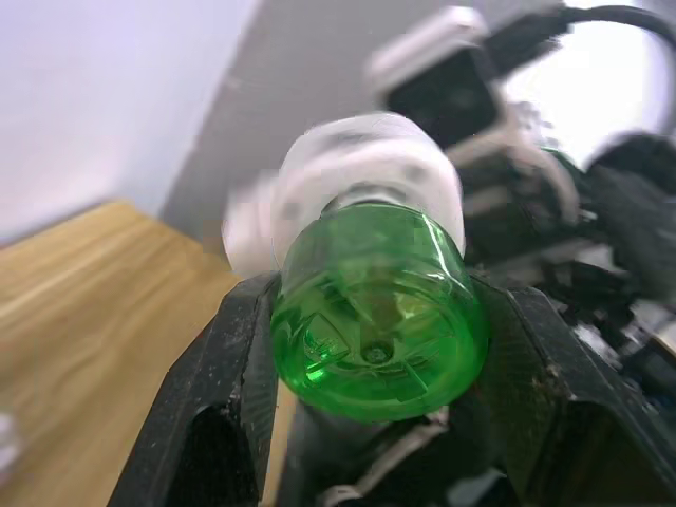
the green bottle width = 3.9 centimeters
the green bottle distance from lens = 8.1 centimeters
